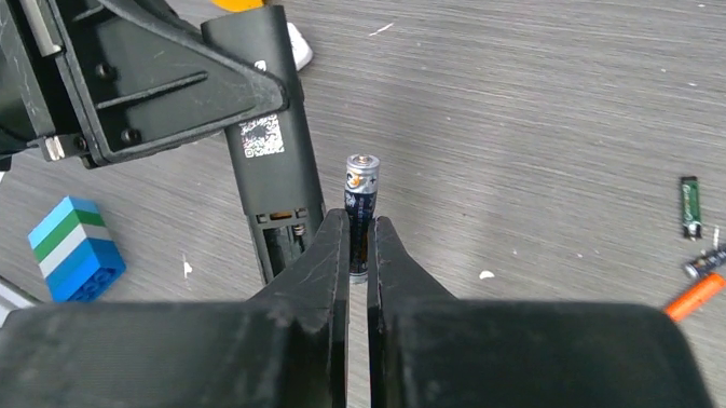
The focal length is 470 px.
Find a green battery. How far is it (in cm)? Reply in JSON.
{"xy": [689, 180], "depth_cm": 31.5}
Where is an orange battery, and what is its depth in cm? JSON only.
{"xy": [699, 294], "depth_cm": 29.6}
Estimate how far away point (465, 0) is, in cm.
41.8
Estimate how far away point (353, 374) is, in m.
0.37
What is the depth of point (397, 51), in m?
0.43
